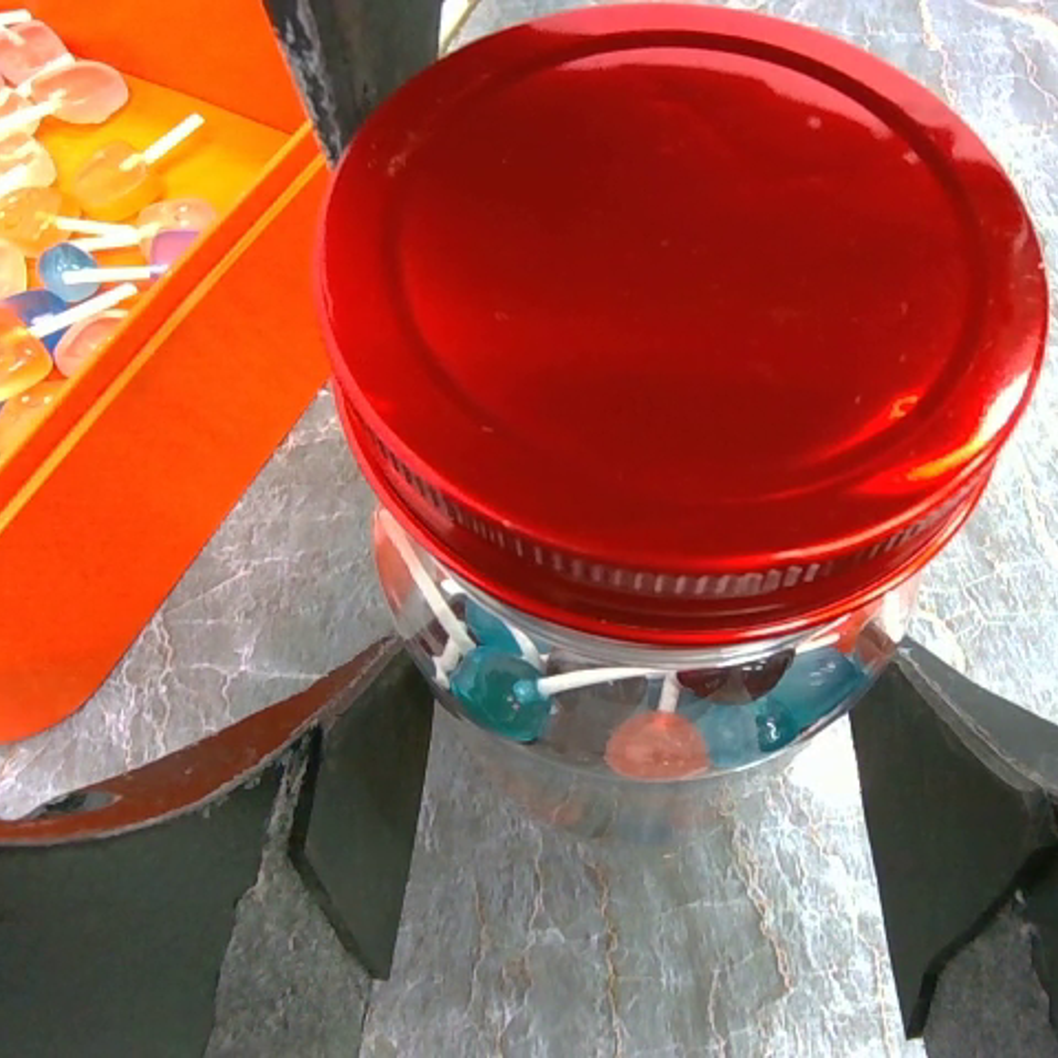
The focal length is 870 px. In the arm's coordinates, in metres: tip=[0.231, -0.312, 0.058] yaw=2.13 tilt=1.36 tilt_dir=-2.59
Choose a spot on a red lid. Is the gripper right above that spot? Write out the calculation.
Red lid: at (684, 287)
Going straight down, the gripper lands at: (647, 640)
Gap right in the picture ≈ 0.002 m
Gap up in the picture ≈ -0.002 m
Picture right, in the arm's axes = (cos(yaw), sin(yaw)) = (cos(2.13), sin(2.13)) = (-0.531, 0.848)
Picture up, in the arm's axes = (-sin(yaw), cos(yaw)) = (-0.848, -0.531)
Move = gap right × picture right + gap up × picture up = 0.002 × (-0.531, 0.848) + (-0.002) × (-0.848, -0.531) = (0.001, 0.003) m
Goal = tip + move = (0.231, -0.312) + (0.001, 0.003) = (0.232, -0.309) m
Distance to move = √(0.001² + 0.003²) = 0.003 m
Lined up (within 0.02 m)? 0.003 < 0.02, so yes
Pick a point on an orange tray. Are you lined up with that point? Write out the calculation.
Orange tray: at (87, 523)
Going straight down, the gripper lands at: (647, 640)
Gap right in the picture ≈ -0.108 m
Gap up in the picture ≈ 0.027 m
Picture right, in the arm's axes = (cos(yaw), sin(yaw)) = (cos(2.13), sin(2.13)) = (-0.531, 0.848)
Picture up, in the arm's axes = (-sin(yaw), cos(yaw)) = (-0.848, -0.531)
Move = gap right × picture right + gap up × picture up = -0.108 × (-0.531, 0.848) + 0.027 × (-0.848, -0.531) = (0.034, -0.106) m
Goal = tip + move = (0.231, -0.312) + (0.034, -0.106) = (0.265, -0.418) m
Distance to move = √(0.034² + (-0.106)²) = 0.111 m
Lined up (within 0.02 m)? 0.111 ≥ 0.02, so no
